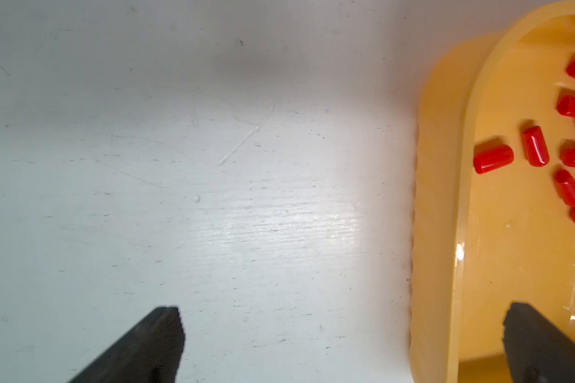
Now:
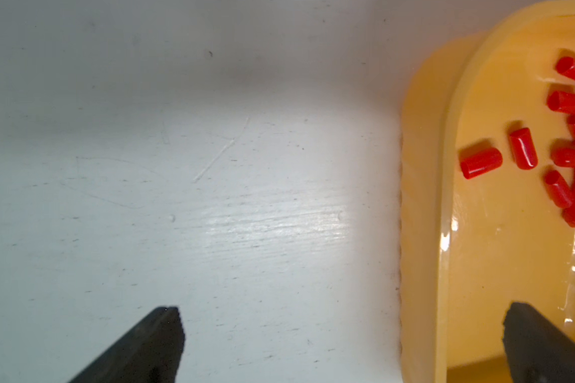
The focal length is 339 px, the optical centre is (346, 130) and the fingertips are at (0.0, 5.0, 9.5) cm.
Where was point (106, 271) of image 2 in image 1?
[133, 246]
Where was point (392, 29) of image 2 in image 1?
[413, 27]
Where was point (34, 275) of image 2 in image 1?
[66, 247]
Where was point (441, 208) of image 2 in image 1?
[459, 193]
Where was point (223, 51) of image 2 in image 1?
[251, 41]
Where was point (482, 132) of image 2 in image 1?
[495, 130]
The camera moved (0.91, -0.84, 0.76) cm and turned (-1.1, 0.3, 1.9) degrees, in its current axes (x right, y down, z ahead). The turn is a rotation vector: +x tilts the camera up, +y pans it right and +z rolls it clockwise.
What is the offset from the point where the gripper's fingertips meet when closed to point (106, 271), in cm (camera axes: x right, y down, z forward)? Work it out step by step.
In image 1: (133, 246)
Lens distortion: small
With the camera's turn undone = (133, 246) rotated by (1.1, -0.3, -1.9) degrees = (136, 246)
Shift in x = 136 - 106 = 30 px
Pixels from centre = 136 - 346 = -210 px
Depth = (focal length × move right - pixels from centre × move ahead) / shift = (339 × 0.91 - (-210) × 0.76) / 30 = (308.49 - (-159.6)) / 30 = 468.09 / 30 = 15.6 cm
Right of the camera ≈ -11.1 cm
Down from the camera ≈ 6.1 cm
Offset = (right, down, depth) - fingertips = (-11.1, 6.1, 15.6) - (0.0, 5.0, 9.5) = (-11.1, 1.1, 6.1) cm
Would the fingertips close on that exact spot? no
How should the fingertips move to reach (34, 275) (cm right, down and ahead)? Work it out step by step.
In image 1: (66, 247)
Lens distortion: small
With the camera's turn undone = (66, 247) rotated by (1.1, -0.3, -1.9) degrees = (69, 249)
Shift in x = 69 - 34 = 35 px
Pixels from centre = 69 - 346 = -277 px
Depth = (focal length × move right - pixels from centre × move ahead) / shift = (339 × 0.91 - (-277) × 0.76) / 35 = (308.49 - (-210.52)) / 35 = 519.01 / 35 = 14.8 cm
Right of the camera ≈ -13.7 cm
Down from the camera ≈ 6.0 cm
Offset = (right, down, depth) - fingertips = (-13.7, 6.0, 14.8) - (0.0, 5.0, 9.5) = (-13.7, 1.0, 5.3) cm
Would the fingertips close on that exact spot? no
